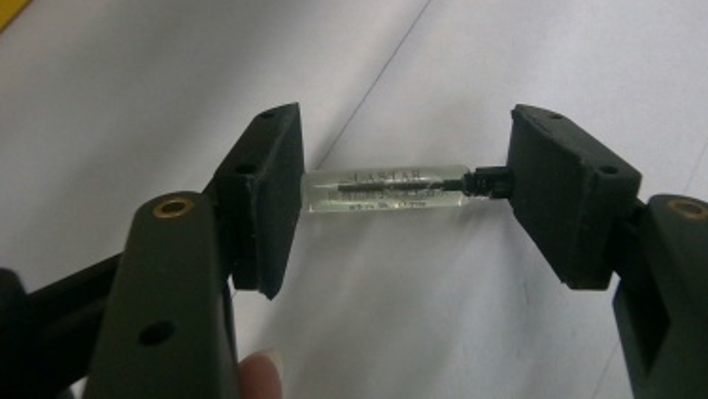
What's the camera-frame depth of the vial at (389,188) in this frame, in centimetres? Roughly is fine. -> 10 cm
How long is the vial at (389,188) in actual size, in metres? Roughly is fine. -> 0.04 m
